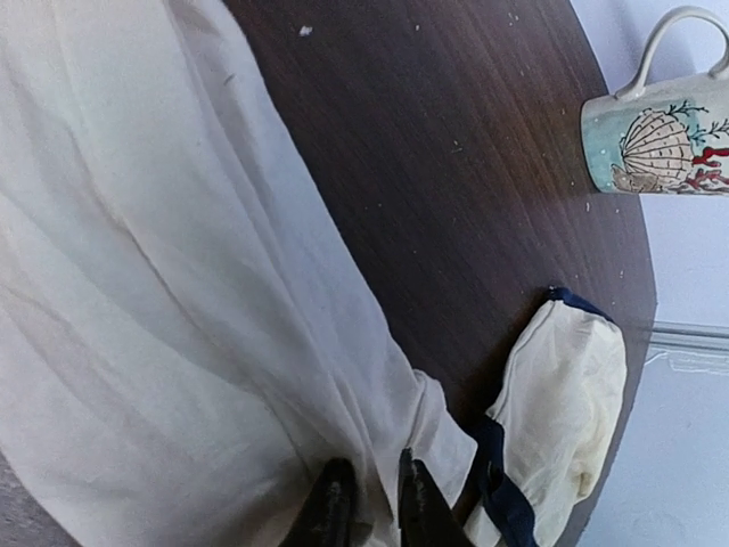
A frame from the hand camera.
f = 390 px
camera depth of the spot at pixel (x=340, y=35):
109mm
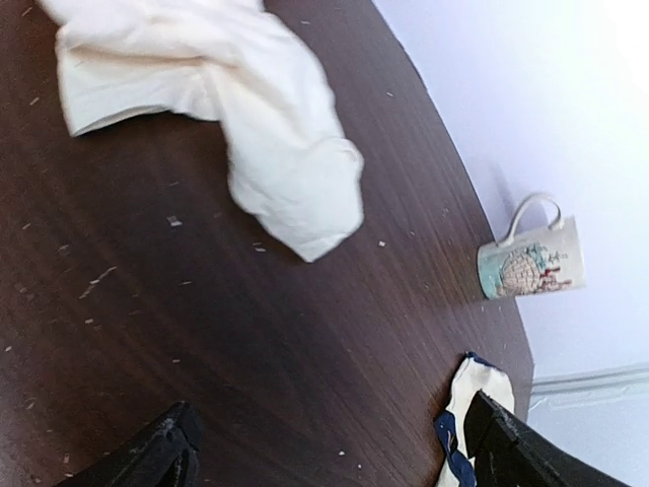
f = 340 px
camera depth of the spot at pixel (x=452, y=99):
437mm
